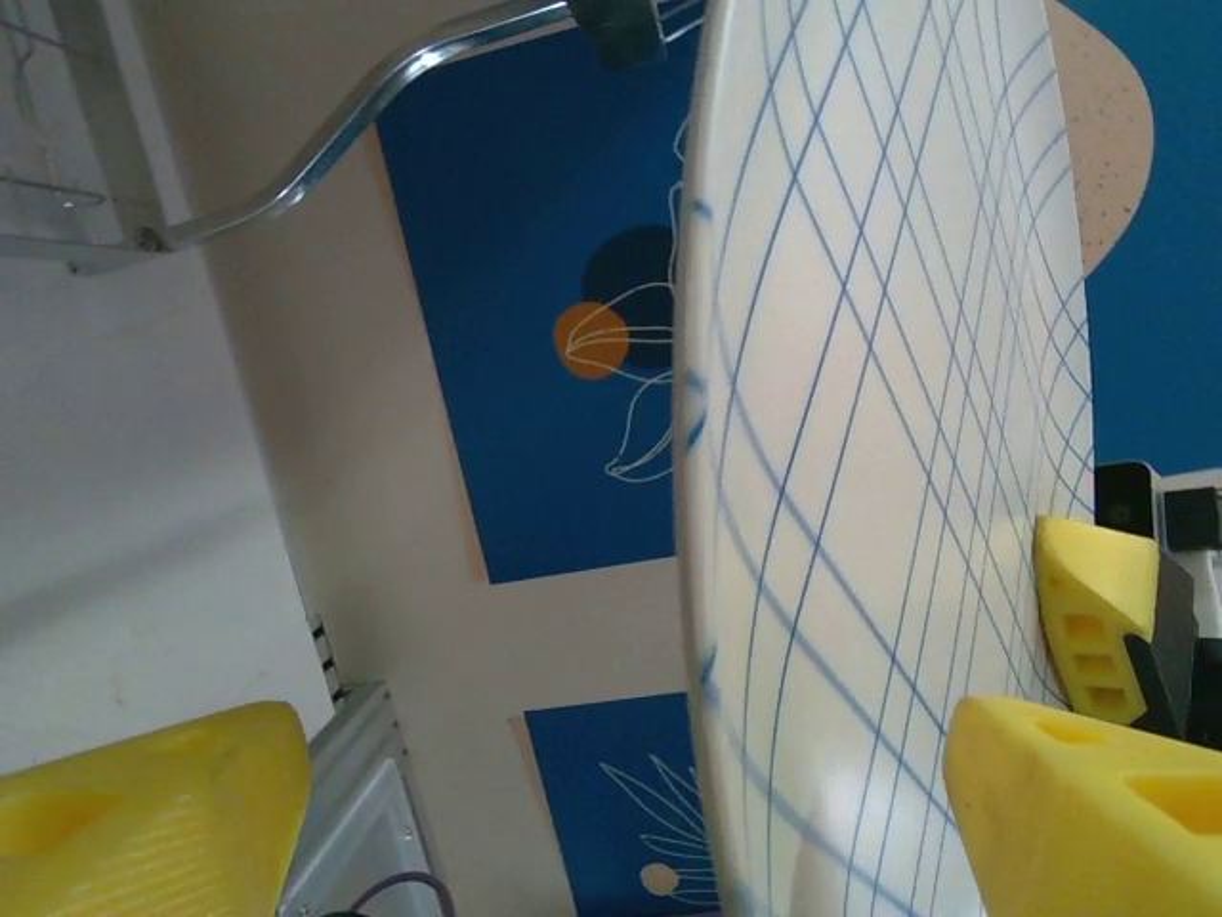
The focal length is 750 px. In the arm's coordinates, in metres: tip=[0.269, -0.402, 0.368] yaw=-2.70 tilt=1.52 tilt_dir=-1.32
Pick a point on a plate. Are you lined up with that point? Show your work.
Plate: at (884, 363)
Where the gripper would land if lowered vertically: (624, 736)
Gap right in the image ≈ -0.014 m, ignoring height (the point only appears right of the landing spot because of the viewpoint)
Gap up in the image ≈ 0.047 m
Image right, in the arm's axes = (cos(yaw), sin(yaw)) = (cos(-2.70), sin(-2.70)) = (-0.904, -0.427)
Image up, in the arm's axes = (-sin(yaw), cos(yaw)) = (0.427, -0.904)
Move = gap right × image right + gap up × image up = -0.014 × (-0.904, -0.427) + 0.047 × (0.427, -0.904) = (0.033, -0.037) m
New position = tip + move = (0.269, -0.402) + (0.033, -0.037) = (0.302, -0.439) m
Length of the move = √(0.033² + (-0.037)²) = 0.050 m
Lined up (within 0.02 m)? 0.050 ≥ 0.02, so no
